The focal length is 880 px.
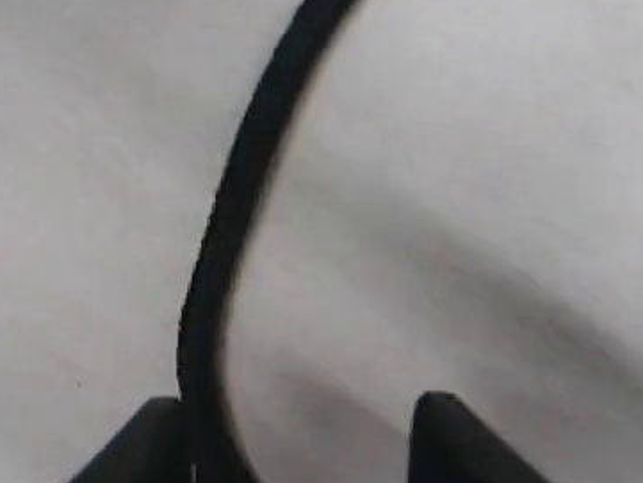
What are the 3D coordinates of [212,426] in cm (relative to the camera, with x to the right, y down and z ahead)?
(-2.1, 3.5, 16.6)

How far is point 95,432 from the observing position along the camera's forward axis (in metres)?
0.174

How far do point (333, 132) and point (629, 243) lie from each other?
5.2cm

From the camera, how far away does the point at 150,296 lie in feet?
0.549

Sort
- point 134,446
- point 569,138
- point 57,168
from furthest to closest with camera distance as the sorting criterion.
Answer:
point 57,168 > point 569,138 > point 134,446

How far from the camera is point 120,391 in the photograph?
0.563ft

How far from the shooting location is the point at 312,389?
163mm

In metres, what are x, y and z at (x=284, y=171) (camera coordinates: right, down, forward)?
(-0.007, -0.013, 0.158)

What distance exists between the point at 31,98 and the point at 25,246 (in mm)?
29

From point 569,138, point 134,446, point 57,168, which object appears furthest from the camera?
point 57,168

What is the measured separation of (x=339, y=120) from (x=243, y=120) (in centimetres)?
1.7

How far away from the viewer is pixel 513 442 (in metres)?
0.156

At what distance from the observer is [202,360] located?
0.541 feet

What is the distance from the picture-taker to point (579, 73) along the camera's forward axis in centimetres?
14.5

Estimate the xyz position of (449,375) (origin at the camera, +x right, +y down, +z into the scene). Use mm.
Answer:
(23, 24, 157)

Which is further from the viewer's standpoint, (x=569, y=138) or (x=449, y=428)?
(x=569, y=138)

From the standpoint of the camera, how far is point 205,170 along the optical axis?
16.1 cm

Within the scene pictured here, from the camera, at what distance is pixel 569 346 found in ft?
0.497

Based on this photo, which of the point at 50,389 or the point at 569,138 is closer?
the point at 569,138

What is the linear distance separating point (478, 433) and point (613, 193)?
0.194 ft

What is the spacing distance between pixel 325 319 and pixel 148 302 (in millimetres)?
35

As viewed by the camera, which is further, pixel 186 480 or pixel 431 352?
pixel 431 352

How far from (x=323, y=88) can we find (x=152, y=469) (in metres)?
0.082
